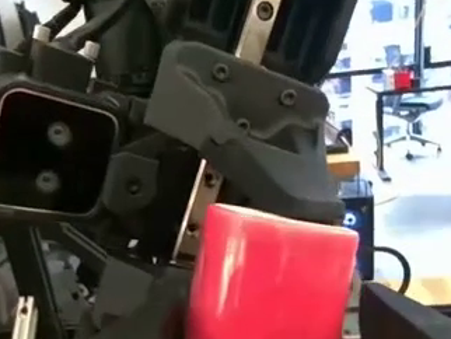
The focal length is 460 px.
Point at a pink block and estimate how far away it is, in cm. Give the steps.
Pixel: (276, 262)
Edges: (191, 294), (342, 324)
Span in pixels = √((342 − 191)² + (324 − 294)²) = 154 px
Real span ≈ 3.0 cm
Depth = focal length × real span ÷ span in pixels = 460 × 3.0 ÷ 154 = 9.0 cm
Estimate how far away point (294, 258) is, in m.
0.08
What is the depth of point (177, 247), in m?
0.17
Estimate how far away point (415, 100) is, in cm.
386.4
